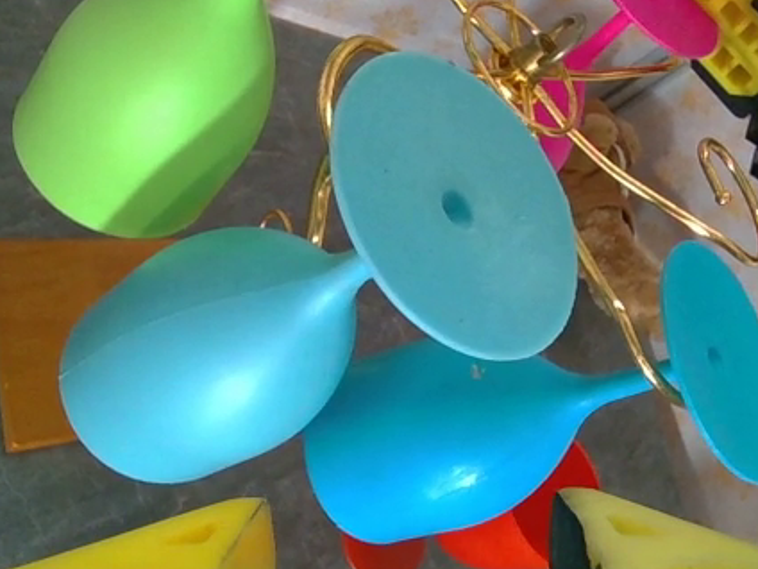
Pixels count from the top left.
Q1. How far forward along the tool axis does the red cup located at (x=506, y=544) sit relative to the gripper's fingertips?
A1. Roughly 20.9 centimeters ahead of the tips.

Q2. Relative to my gripper, is the red cup located at (x=506, y=544) on the left or the right?
A2. My answer: right.

